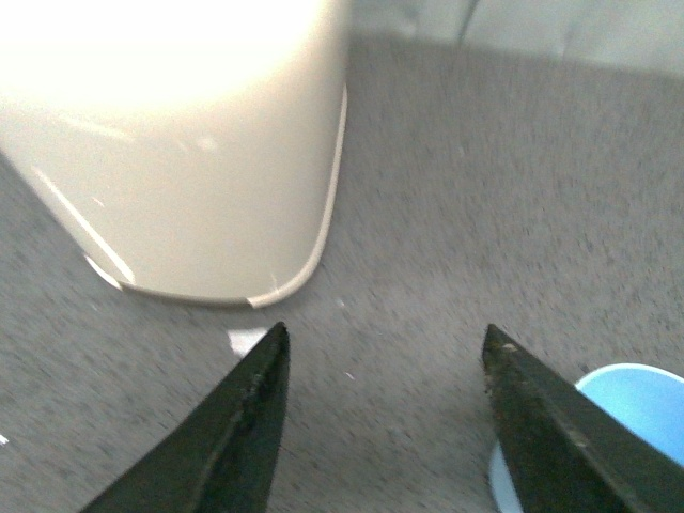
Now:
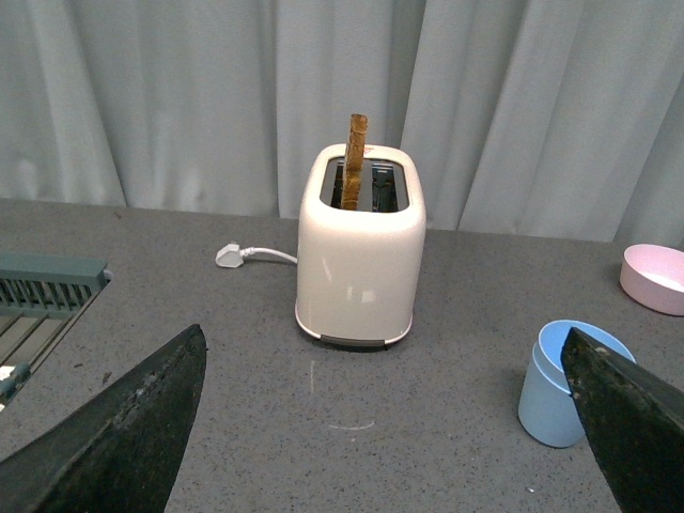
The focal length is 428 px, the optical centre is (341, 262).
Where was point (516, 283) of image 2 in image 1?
[544, 162]
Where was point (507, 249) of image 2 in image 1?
[540, 89]
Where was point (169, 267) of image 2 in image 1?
out of view
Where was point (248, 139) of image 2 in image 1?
out of view
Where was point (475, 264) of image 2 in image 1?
[476, 117]
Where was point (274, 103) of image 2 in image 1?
out of view
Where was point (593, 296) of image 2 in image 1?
[676, 196]
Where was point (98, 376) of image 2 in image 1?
out of view
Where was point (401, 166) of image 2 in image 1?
out of view
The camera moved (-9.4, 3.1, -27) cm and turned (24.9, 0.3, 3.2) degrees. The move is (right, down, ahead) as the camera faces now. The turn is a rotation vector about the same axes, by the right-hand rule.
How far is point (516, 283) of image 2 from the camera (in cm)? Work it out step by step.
Same point in image 1: (544, 162)
Lens distortion: small
Corrected for the turn = (544, 162) rotated by (-24.9, -0.3, -3.2) degrees = (538, 340)
Disparity in y = 340 − 283 = 57 px
Pixels from centre = 340 − 262 = 78 px
Depth = (focal length × move down − pixels from centre × move ahead) ÷ disparity = (428 × 3.1 − 78 × (-27)) ÷ 57 = (1326.8 − (-2106)) ÷ 57 = 3432.8 ÷ 57 = 60.2 cm
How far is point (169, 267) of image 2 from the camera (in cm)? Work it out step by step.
Same point in image 1: out of view, so can't triangulate
Depth by eye ≈ 59.7 cm
